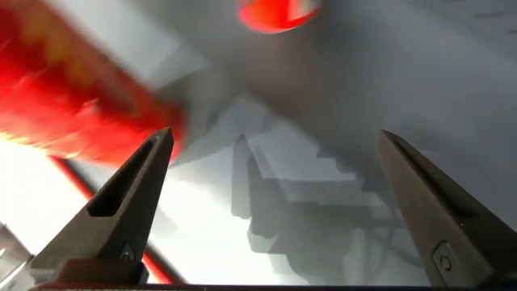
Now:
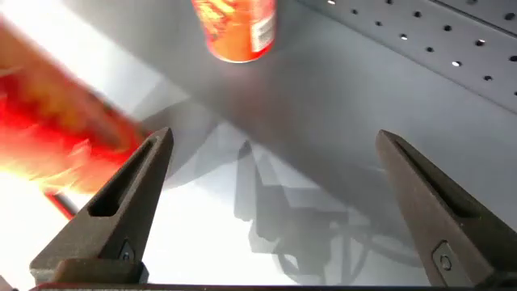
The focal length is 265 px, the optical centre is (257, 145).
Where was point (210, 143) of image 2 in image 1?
[229, 117]
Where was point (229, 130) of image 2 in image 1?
[249, 104]
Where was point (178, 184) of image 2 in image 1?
[192, 158]
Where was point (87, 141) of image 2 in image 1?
[95, 98]
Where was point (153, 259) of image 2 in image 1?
[162, 233]
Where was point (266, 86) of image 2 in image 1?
[295, 59]
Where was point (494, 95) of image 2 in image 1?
out of view
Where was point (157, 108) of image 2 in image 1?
[175, 75]
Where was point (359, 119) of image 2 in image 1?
[396, 103]
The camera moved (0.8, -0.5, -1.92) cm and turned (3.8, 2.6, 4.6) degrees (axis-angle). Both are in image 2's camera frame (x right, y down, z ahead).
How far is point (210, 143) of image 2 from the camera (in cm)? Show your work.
Same point in image 1: (229, 117)
Lens distortion: small
With the camera's turn undone = (229, 117) rotated by (-3.8, -2.6, -4.6) degrees = (215, 137)
Parallax in y = 137 - 143 = -6 px, too small to triangulate
Depth by eye: about 24.7 cm
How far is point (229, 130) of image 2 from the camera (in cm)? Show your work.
Same point in image 1: (249, 104)
Lens distortion: small
With the camera's turn undone = (249, 104) rotated by (-3.8, -2.6, -4.6) degrees = (235, 123)
Parallax in y = 123 - 130 = -7 px, too small to triangulate
Depth by eye: about 24.9 cm
